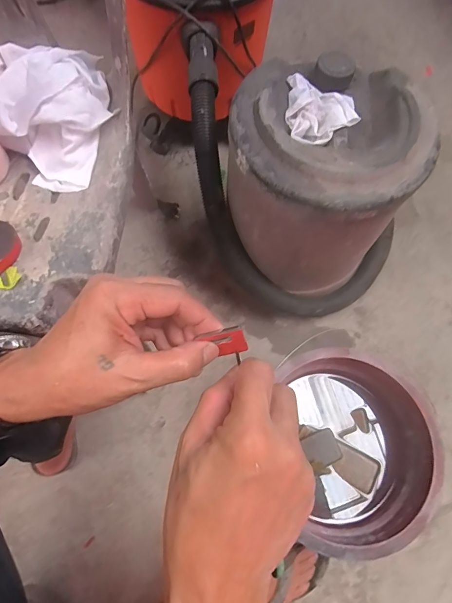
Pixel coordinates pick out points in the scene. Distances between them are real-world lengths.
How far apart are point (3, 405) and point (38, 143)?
36.3 centimetres

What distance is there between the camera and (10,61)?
45.0 cm

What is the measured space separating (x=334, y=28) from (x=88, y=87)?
3.134 feet

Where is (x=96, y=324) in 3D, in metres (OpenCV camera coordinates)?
(-0.078, 0.014, 0.225)

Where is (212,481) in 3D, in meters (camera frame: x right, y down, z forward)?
(-0.007, 0.092, 0.192)

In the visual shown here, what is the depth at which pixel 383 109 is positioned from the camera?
0.548 m

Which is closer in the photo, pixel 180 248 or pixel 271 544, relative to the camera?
pixel 271 544

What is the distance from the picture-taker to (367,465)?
1.910ft

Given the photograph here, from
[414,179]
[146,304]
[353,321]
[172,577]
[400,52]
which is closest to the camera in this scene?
[172,577]

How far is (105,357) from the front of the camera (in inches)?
8.91

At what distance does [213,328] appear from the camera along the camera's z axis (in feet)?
0.844

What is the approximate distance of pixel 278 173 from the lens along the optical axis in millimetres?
494

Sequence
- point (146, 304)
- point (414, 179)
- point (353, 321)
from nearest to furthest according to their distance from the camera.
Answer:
point (146, 304)
point (414, 179)
point (353, 321)

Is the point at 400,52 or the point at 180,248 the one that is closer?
the point at 180,248

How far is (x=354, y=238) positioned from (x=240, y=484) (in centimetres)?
47.2

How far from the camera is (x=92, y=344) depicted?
223 millimetres

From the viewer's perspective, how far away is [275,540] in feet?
0.666

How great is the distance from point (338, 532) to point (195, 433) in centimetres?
43.2

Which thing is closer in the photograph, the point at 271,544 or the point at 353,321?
the point at 271,544

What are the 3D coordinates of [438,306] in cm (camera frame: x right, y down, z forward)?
(46.8, 1.0, 82.8)

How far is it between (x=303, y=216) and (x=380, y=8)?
1.046 metres

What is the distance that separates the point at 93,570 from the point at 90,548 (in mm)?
33

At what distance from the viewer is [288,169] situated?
0.495 meters
